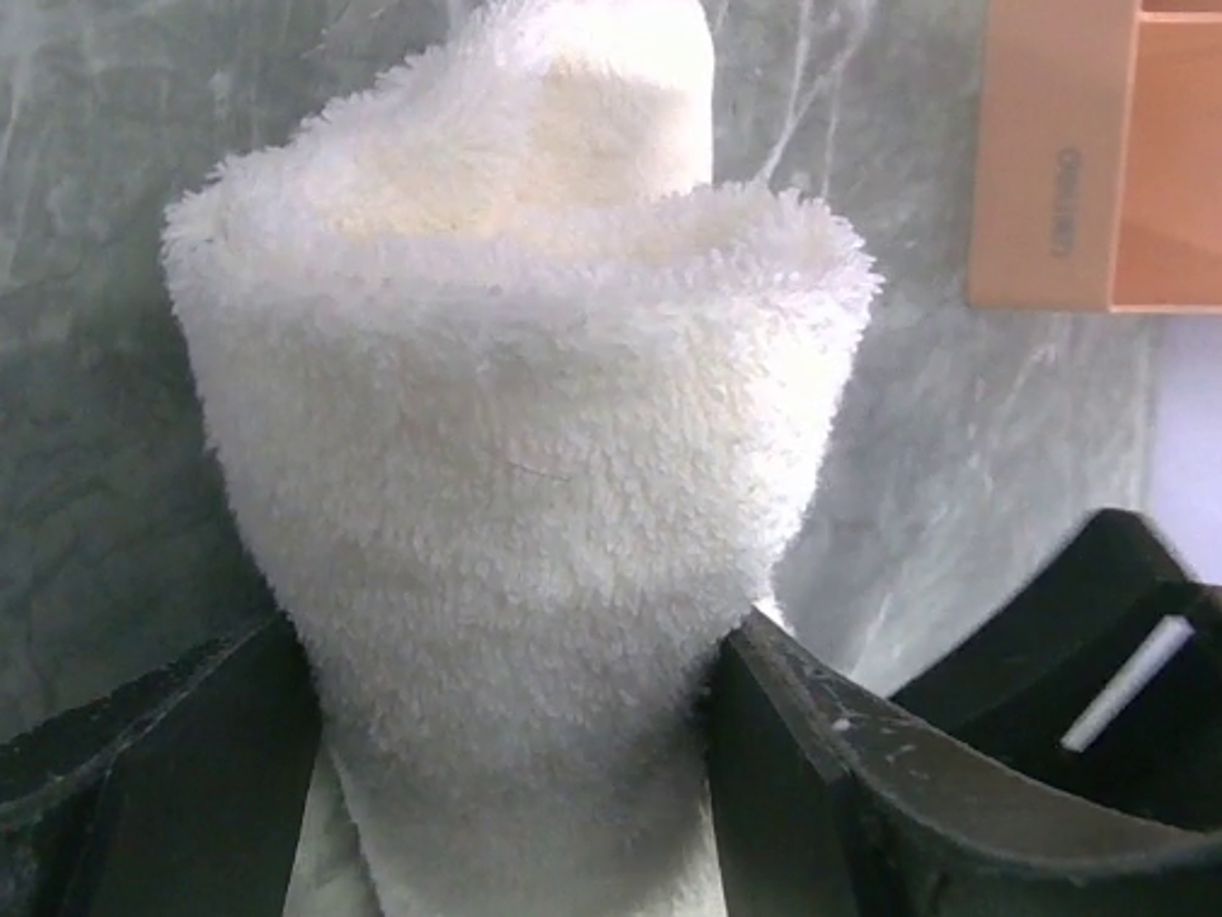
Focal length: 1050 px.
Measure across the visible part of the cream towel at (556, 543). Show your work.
True size ≈ 6.7 cm
Endpoints: (304, 638), (823, 444)
Size in pixels = √((823 - 304)² + (638 - 444)²) = 554 px
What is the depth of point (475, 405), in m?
0.104
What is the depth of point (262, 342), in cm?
10.7
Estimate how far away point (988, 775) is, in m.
0.082
